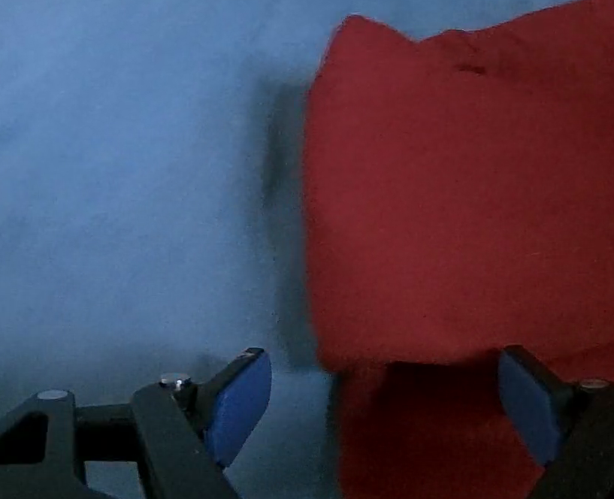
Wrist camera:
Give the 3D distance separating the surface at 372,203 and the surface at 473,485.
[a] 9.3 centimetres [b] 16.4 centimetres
a
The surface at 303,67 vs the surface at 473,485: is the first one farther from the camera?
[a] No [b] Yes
b
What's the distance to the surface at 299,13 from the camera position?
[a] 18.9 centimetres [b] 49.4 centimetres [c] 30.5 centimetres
c
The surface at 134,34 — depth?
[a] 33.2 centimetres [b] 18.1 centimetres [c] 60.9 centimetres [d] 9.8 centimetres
a
